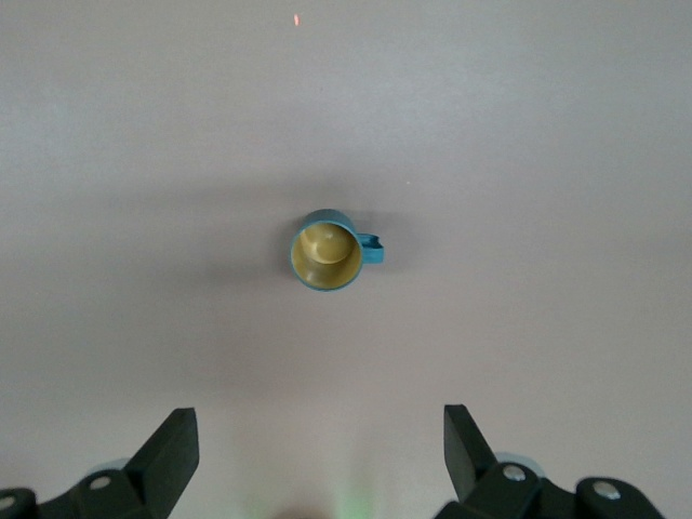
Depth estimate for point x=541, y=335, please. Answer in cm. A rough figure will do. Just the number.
59
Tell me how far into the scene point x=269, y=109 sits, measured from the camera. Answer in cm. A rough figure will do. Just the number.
51
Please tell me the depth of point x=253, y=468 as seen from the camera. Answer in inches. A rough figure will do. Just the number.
26
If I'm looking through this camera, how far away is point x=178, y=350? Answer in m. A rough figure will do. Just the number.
0.60
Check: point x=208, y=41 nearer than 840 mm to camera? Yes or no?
Yes
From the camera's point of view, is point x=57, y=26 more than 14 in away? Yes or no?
Yes
